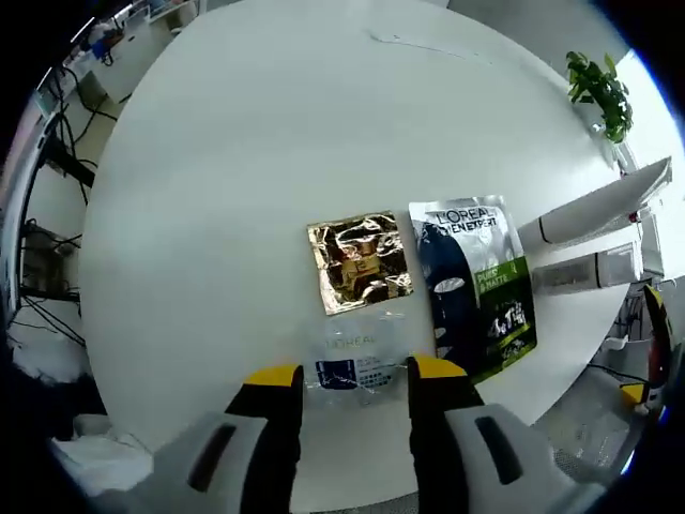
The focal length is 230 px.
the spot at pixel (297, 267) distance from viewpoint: 152 mm
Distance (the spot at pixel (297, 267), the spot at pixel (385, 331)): 72 mm
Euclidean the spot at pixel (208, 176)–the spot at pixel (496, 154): 294 mm
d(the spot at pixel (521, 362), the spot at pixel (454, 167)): 200 mm
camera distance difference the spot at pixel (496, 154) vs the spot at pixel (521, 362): 43 mm
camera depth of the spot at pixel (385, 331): 127 mm
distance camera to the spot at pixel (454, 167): 182 mm
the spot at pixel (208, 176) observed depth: 159 mm
